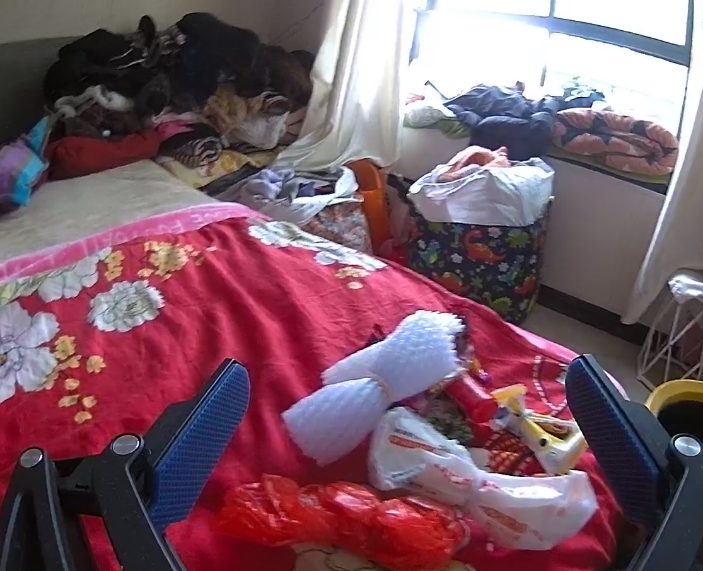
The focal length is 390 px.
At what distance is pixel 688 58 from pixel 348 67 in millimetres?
1844

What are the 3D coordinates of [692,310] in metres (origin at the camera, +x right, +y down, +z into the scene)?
(1.144, 0.111, 0.938)

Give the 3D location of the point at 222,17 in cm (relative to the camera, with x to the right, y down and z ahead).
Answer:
(-87.5, -164.2, 192.2)

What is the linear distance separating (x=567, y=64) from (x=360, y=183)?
142.1 centimetres

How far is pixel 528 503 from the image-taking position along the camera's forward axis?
0.652 feet

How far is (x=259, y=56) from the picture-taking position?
1478 mm

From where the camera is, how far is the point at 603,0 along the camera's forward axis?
4.609ft

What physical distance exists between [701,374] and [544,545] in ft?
4.46

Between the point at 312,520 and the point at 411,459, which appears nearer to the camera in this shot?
the point at 312,520

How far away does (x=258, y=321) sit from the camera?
412mm

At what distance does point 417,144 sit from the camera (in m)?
1.77

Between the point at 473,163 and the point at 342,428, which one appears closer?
the point at 342,428

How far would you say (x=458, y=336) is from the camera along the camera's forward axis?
37.1 cm

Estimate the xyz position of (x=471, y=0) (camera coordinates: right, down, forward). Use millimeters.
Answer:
(733, -1868, 1947)

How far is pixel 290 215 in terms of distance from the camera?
137.6 centimetres

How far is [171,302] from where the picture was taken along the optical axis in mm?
460

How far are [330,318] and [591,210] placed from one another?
133.8cm

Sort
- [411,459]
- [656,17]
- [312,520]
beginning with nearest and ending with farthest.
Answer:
[312,520] → [411,459] → [656,17]

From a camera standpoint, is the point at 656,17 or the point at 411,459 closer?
the point at 411,459

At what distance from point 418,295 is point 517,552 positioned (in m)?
0.36

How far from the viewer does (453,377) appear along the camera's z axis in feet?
1.10

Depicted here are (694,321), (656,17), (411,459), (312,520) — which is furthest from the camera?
(656,17)

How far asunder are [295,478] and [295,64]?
2024 mm
